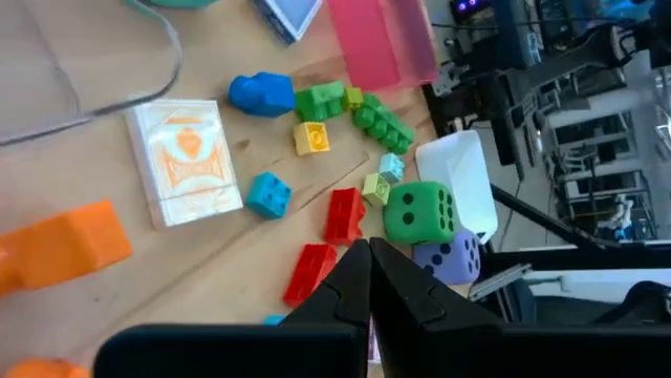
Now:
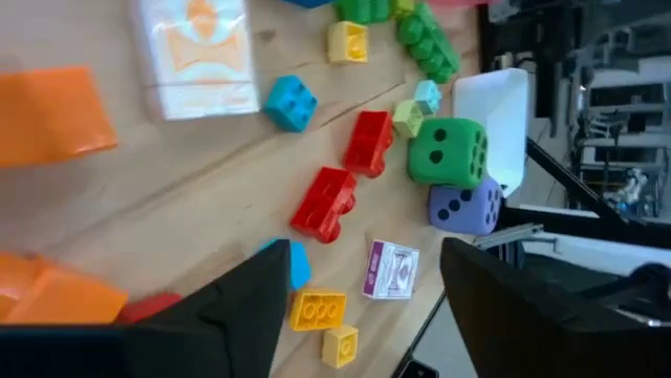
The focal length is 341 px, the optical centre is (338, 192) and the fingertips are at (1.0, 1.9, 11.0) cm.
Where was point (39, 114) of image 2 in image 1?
[75, 242]
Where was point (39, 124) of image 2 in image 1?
[75, 249]
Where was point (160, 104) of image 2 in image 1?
[162, 215]
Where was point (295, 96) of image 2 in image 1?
[271, 189]
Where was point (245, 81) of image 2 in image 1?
[228, 184]
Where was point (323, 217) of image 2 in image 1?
[311, 289]
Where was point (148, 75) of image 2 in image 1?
[151, 193]
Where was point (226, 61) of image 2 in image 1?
[211, 172]
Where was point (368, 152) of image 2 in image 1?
[344, 225]
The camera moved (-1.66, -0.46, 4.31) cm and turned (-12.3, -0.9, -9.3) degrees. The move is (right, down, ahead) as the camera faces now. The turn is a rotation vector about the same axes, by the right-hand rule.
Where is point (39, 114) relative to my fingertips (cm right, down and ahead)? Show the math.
In image 1: (75, 242)
Lens distortion: small
With the camera's turn undone = (75, 242) rotated by (12.3, 0.9, 9.3) degrees = (83, 126)
Shift in x = 83 − 39 = 44 px
Pixels from centre = 83 − 338 = -255 px
Depth = (focal length × move right − pixels from centre × move ahead) ÷ shift = (341 × (-1.66) − (-255) × 4.31) ÷ 44 = (-566.06 − (-1099.05)) ÷ 44 = 532.99 ÷ 44 = 12.1 cm
Right of the camera ≈ -10.8 cm
Down from the camera ≈ -2.8 cm
Offset = (right, down, depth) − fingertips = (-10.8, -2.8, 12.1) − (1.0, 1.9, 11.0) = (-11.8, -4.7, 1.1) cm
If I closed now, would that point be between the fingertips? no
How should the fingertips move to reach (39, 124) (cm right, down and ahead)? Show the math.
In image 1: (75, 249)
Lens distortion: small
With the camera's turn undone = (75, 249) rotated by (12.3, 0.9, 9.3) degrees = (83, 133)
Shift in x = 83 − 39 = 44 px
Pixels from centre = 83 − 338 = -255 px
Depth = (focal length × move right − pixels from centre × move ahead) ÷ shift = (341 × (-1.66) − (-255) × 4.31) ÷ 44 = (-566.06 − (-1099.05)) ÷ 44 = 532.99 ÷ 44 = 12.1 cm
Right of the camera ≈ -10.8 cm
Down from the camera ≈ -2.4 cm
Offset = (right, down, depth) − fingertips = (-10.8, -2.4, 12.1) − (1.0, 1.9, 11.0) = (-11.8, -4.3, 1.1) cm
If I closed now, would that point be between the fingertips? no
